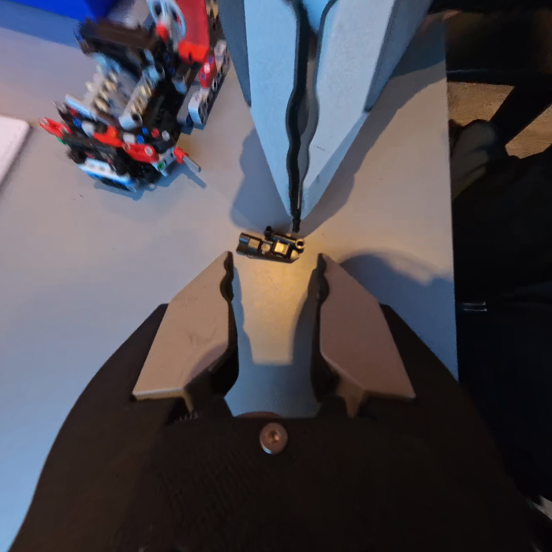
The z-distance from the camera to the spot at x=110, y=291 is 0.169 m.
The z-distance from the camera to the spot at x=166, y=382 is 0.064 m.
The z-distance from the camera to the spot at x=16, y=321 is 0.164 m.
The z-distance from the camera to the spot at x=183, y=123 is 0.188 m.
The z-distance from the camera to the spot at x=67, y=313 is 0.166 m.
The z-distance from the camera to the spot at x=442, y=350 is 0.161 m.
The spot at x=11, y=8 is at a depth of 0.220 m.
